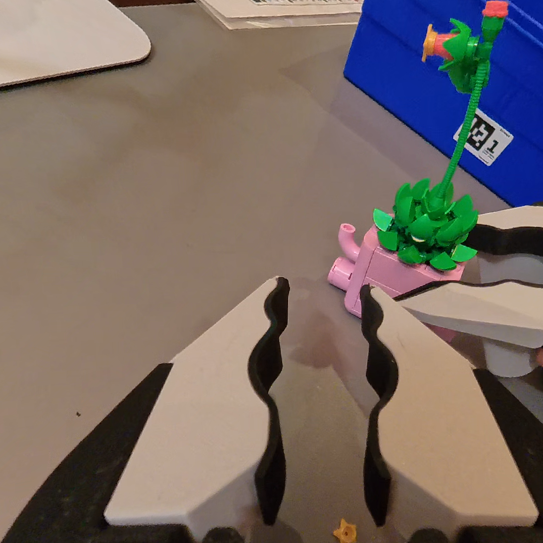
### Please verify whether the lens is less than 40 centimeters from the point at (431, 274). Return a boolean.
true

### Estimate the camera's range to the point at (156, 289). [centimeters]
19.4 centimeters

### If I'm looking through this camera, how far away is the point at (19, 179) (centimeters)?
21.2 centimeters

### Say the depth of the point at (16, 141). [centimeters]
22.6 centimeters

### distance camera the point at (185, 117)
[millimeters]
277 millimeters

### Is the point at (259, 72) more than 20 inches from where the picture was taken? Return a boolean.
false

